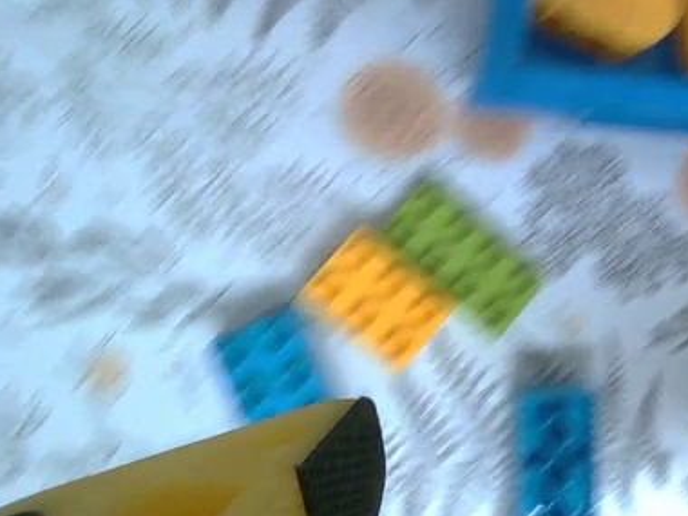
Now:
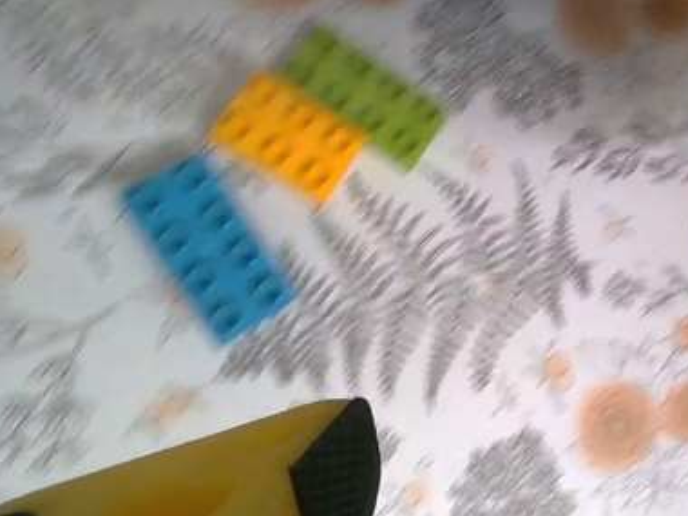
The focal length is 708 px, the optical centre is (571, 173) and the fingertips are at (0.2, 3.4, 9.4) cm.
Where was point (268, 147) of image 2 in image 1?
[356, 311]
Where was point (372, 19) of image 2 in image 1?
[483, 173]
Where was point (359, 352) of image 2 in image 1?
[415, 514]
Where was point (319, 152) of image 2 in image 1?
[404, 321]
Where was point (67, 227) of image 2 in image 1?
[169, 355]
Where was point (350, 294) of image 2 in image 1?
[417, 453]
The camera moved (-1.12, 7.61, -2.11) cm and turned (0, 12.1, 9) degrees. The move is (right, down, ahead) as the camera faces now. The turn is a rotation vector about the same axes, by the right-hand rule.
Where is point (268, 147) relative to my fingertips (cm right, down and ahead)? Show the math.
In image 1: (356, 311)
Lens distortion: small
With the camera's turn undone = (356, 311) rotated by (0, -12.1, -9) degrees = (207, 371)
Disparity in y = 371 − 147 = 224 px
Pixels from centre = 371 − 173 = 198 px
Depth = (focal length × move down − pixels from centre × move ahead) / disparity = (708 × 7.61 − 198 × (-2.11)) / 224 = (5387.88 − (-417.78)) / 224 = 5805.66 / 224 = 25.9 cm
Right of the camera = (x − centre x) × depth / focal length = (268 − 571) × 25.9 / 708 = -11.1 cm
Down from the camera = (y − centre y) × depth / focal length = (147 − 173) × 25.9 / 708 = -1.0 cm
Offset = (right, down, depth) − fingertips = (-11.1, -1.0, 25.9) − (0.2, 3.4, 9.4) = (-11.3, -4.4, 16.5) cm
Between the fingers? no
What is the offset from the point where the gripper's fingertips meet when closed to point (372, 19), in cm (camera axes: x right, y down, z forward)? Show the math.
In image 1: (483, 173)
Lens distortion: small
With the camera's turn undone = (483, 173) rotated by (0, -12.1, -9) degrees = (326, 200)
Disparity in y = 200 − 19 = 181 px
Pixels from centre = 200 − 173 = 27 px
Depth = (focal length × move down − pixels from centre × move ahead) / disparity = (708 × 7.61 − 27 × (-2.11)) / 181 = (5387.88 − (-56.97)) / 181 = 5444.85 / 181 = 30.1 cm
Right of the camera = (x − centre x) × depth / focal length = (372 − 571) × 30.1 / 708 = -8.5 cm
Down from the camera = (y − centre y) × depth / focal length = (19 − 173) × 30.1 / 708 = -6.5 cm
Offset = (right, down, depth) − fingertips = (-8.5, -6.5, 30.1) − (0.2, 3.4, 9.4) = (-8.7, -9.9, 20.7) cm
Between the fingers? no
